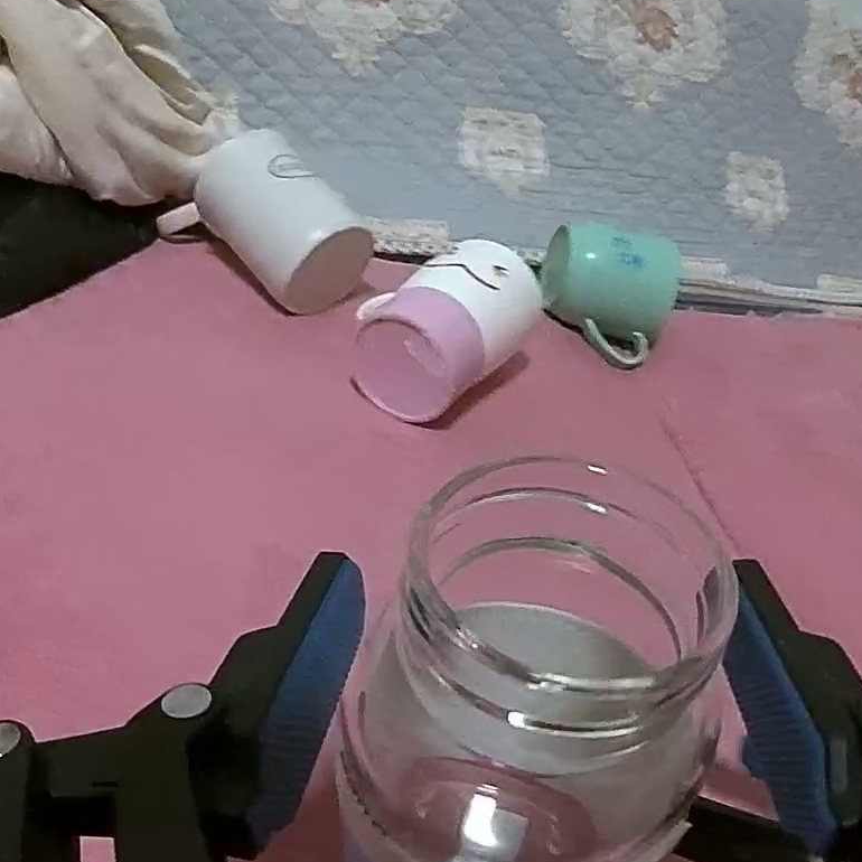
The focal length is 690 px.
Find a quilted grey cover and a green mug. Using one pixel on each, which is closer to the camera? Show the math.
Quilted grey cover: at (495, 59), depth ≈ 61.2 cm
Green mug: at (607, 282), depth ≈ 51.2 cm
Comparison: 51.2 < 61.2
Closer to the camera: green mug
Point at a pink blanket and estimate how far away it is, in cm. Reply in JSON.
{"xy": [41, 514], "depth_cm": 22.2}
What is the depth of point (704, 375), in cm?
52.8
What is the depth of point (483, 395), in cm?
41.1
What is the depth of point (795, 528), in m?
0.383
